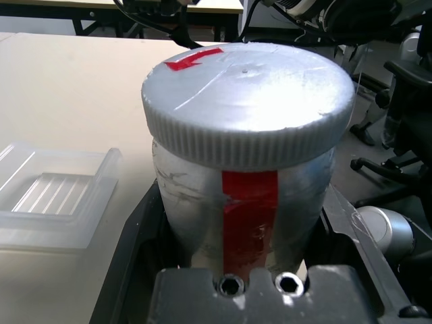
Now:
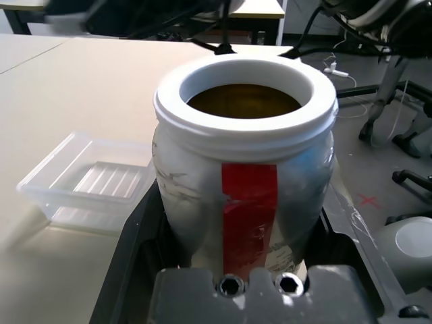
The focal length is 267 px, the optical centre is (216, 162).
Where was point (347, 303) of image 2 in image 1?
on the gripper
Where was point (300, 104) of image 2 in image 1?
moved
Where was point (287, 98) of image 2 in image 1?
moved
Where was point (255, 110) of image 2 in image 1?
moved
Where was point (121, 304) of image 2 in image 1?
on the gripper
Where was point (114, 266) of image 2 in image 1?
on the gripper
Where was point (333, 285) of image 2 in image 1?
on the gripper
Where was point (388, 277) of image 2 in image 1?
on the gripper
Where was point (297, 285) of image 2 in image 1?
on the gripper
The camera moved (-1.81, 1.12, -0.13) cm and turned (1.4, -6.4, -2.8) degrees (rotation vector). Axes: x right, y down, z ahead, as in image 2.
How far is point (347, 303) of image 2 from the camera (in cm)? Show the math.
In image 1: it moves with the camera, so can't triangulate
Depth by eye ≈ 6.3 cm
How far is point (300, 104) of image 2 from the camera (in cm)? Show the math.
In image 1: it moved, so can't triangulate
Depth by eye ≈ 9.0 cm
